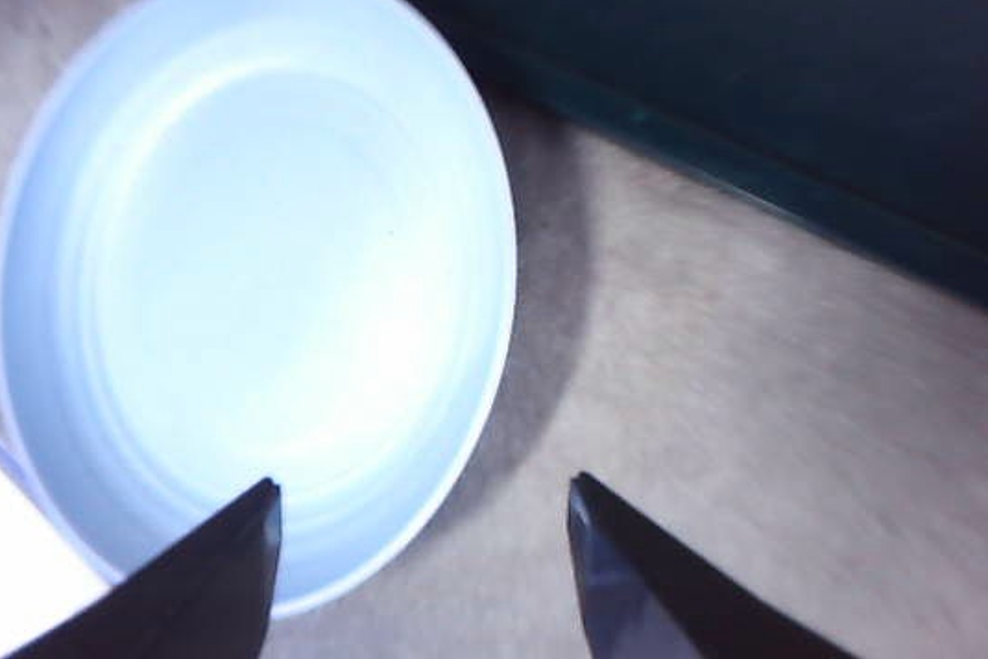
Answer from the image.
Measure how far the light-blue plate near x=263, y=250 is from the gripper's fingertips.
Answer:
172 mm
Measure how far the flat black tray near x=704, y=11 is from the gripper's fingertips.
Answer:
156 mm
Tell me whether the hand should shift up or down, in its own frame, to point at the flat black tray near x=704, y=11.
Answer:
up
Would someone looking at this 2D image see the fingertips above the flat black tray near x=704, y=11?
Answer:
no
